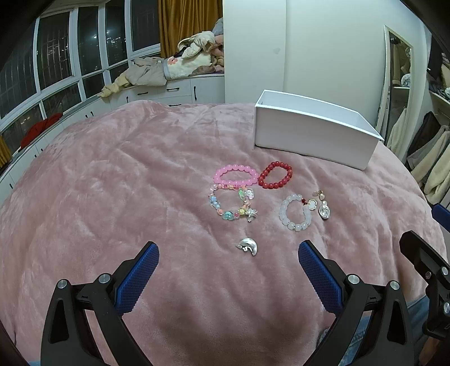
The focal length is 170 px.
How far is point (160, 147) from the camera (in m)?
0.374
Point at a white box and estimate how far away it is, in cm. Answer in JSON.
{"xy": [289, 122], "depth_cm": 30.4}
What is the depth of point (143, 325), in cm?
13.5
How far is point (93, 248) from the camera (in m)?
0.194
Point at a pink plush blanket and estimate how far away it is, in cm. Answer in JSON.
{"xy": [125, 178], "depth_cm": 29.8}
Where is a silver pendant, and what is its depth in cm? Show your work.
Pixel: (247, 243)
Opposite edges: (240, 241), (257, 249)
Apparent size = √((257 − 240)² + (249 − 241)²) = 19 px
Physical size ≈ 2.5 cm
Distance = focal length × physical size / apparent size = 170 × 2.5 / 19 = 22.4 cm
